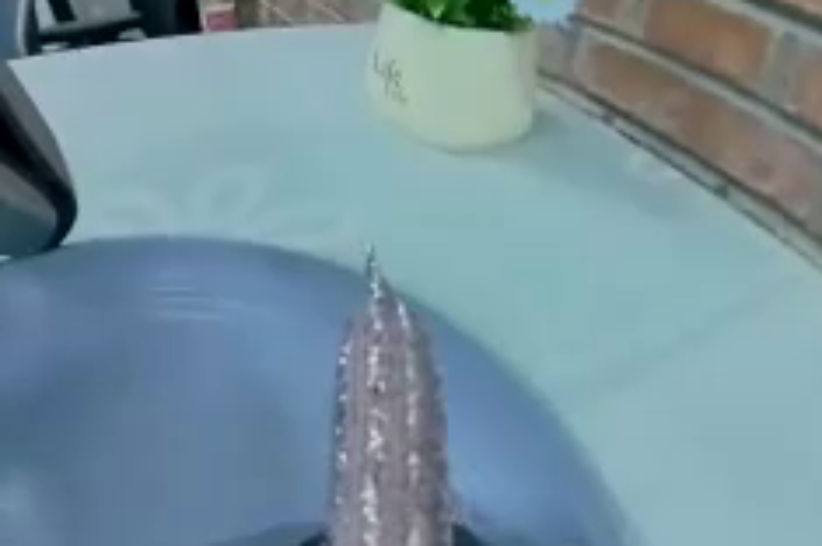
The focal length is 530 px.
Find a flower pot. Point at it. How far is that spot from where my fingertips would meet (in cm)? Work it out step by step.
Where the fingertips would meet: at (366, 524), depth ≈ 10.7 cm
Flower pot: at (456, 89), depth ≈ 31.1 cm
Ahead = object depth - fingertip depth = 31.1 - 10.7 = 20.4 cm
Right of the fingertips ≈ 4.2 cm
Down from the fingertips ≈ -16.6 cm
Distance = √(ahead² + right² + down²) = √(20.4² + 4.2² + (-16.6)²) = 26.6 cm
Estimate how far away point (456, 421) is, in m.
0.150
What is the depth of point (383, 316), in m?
0.111
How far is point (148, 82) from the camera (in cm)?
39.2
